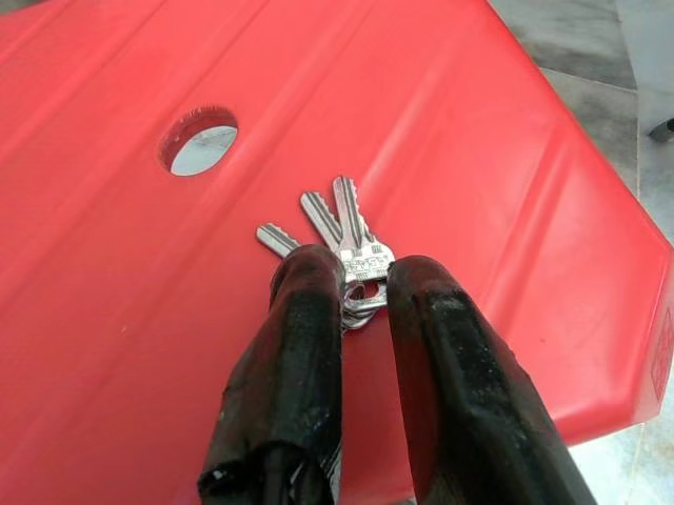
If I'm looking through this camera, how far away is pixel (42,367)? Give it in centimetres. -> 12.0 centimetres.
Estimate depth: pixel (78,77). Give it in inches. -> 7.2 inches.
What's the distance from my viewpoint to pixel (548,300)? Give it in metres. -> 0.112 metres.
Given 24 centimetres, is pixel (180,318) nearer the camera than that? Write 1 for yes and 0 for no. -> 1
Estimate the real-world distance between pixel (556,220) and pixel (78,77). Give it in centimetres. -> 19.6 centimetres.
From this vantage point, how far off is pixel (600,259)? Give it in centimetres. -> 11.5 centimetres.
